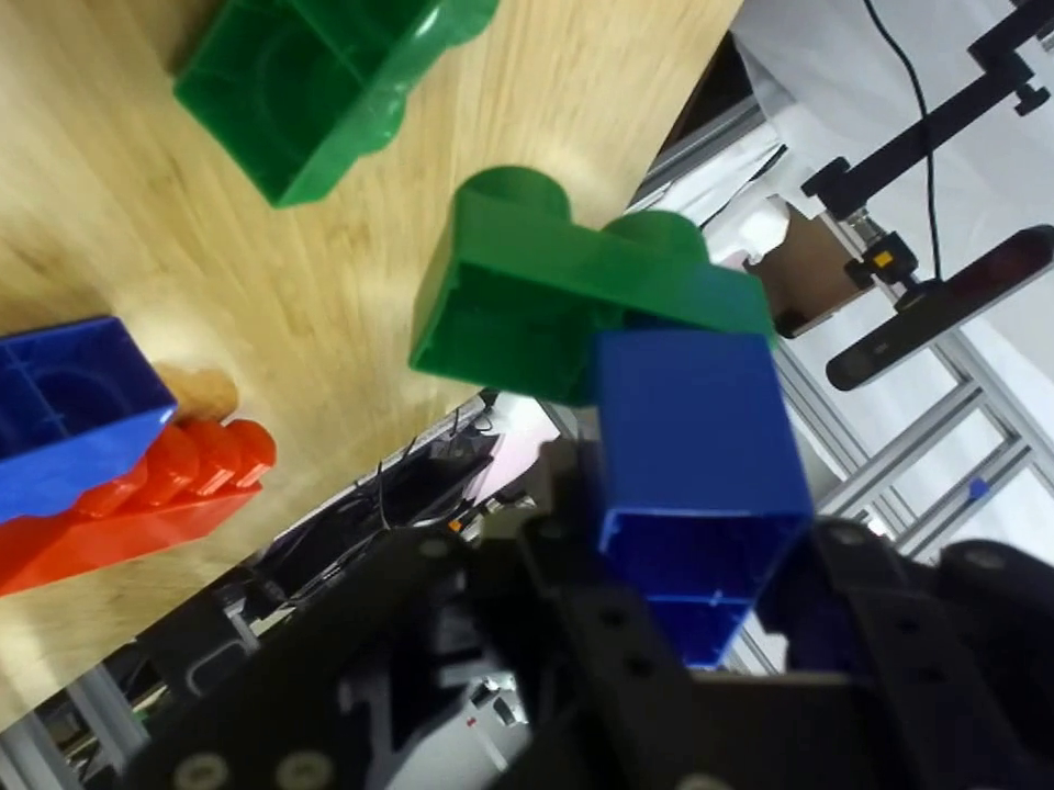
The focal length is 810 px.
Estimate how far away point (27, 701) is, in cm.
61.4
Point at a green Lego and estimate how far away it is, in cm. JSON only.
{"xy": [610, 275], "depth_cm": 15.1}
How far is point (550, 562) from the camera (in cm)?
11.7
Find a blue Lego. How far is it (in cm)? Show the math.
Pixel: (706, 422)
Endpoints: (602, 499), (810, 496)
Size in pixels = √((810 - 602)² + (499 - 496)²) = 208 px
Physical size ≈ 3.4 cm
Distance = focal length × physical size / size in pixels = 810 × 3.4 / 208 = 13.2 cm
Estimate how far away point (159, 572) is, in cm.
52.3
